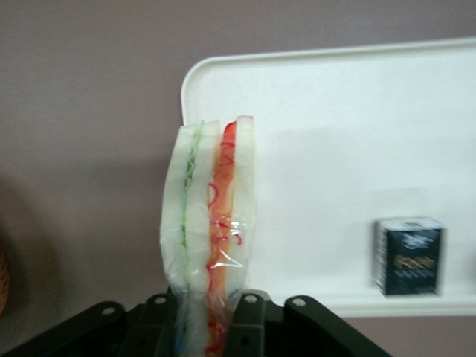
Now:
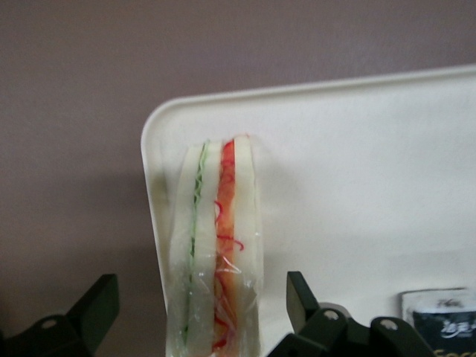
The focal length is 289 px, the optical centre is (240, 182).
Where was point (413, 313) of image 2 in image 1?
[387, 231]
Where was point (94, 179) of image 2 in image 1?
[137, 123]
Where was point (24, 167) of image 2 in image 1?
[77, 112]
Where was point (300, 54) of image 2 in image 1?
[310, 25]
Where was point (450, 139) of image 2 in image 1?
[422, 99]
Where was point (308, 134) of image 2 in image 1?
[313, 91]
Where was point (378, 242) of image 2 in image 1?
[364, 180]
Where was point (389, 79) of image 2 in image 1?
[379, 48]
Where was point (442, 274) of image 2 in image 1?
[410, 205]
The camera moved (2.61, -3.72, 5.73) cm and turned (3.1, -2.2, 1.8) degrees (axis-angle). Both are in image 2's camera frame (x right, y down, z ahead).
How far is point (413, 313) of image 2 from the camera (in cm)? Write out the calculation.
Match in image 1: (387, 231)
Lens distortion: small
With the camera's turn undone = (387, 231) rotated by (-3.1, 2.2, -1.8) degrees = (405, 243)
Disparity in y = 243 − 313 = -70 px
Pixels from centre = 243 − 182 = 61 px
Depth = (focal length × move down − pixels from centre × move ahead) ÷ disparity = (289 × (-3.72) − 61 × 5.73) ÷ (-70) = (-1075.08 − 349.53) ÷ (-70) = -1424.61 ÷ (-70) = 20.4 cm
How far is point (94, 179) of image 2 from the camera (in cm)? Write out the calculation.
Match in image 1: (137, 123)
Lens distortion: small
With the camera's turn undone = (137, 123) rotated by (-3.1, 2.2, -1.8) degrees = (149, 143)
Disparity in x = 149 − 94 = 55 px
Pixels from centre = 149 − 240 = -91 px
Depth = (focal length × move right − pixels from centre × move ahead) ÷ disparity = (289 × 2.61 − (-91) × 5.73) ÷ 55 = (754.29 − (-521.43)) ÷ 55 = 1275.72 ÷ 55 = 23.2 cm
